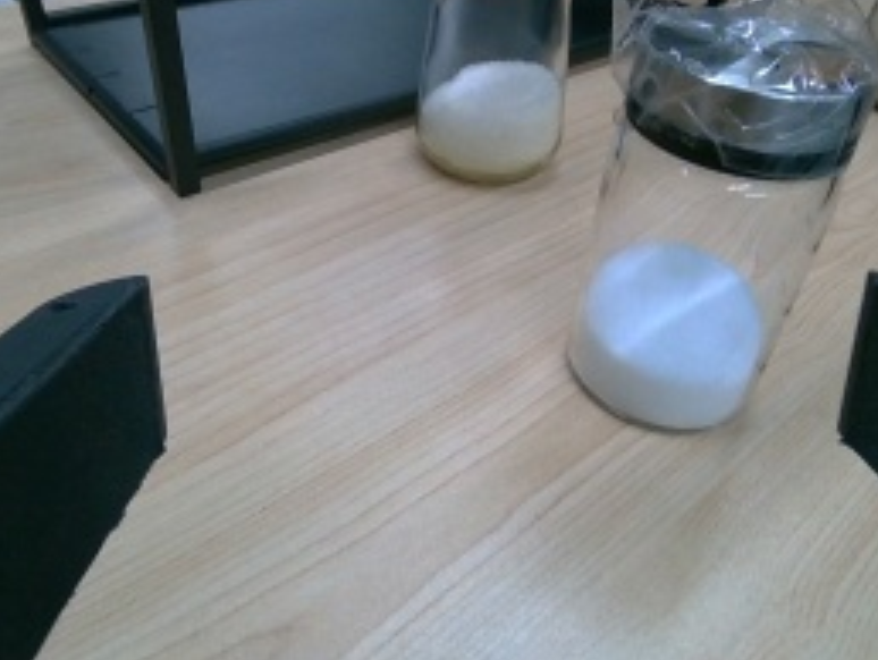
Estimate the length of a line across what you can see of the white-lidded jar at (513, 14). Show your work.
Real size ≈ 5.4 cm
Opposite edges: (434, 7), (569, 20)
Size in pixels = √((569 - 434)² + (20 - 7)²) = 136 px
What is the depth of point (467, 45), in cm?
29.2
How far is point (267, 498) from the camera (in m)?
0.192
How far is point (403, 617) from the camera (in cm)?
16.8
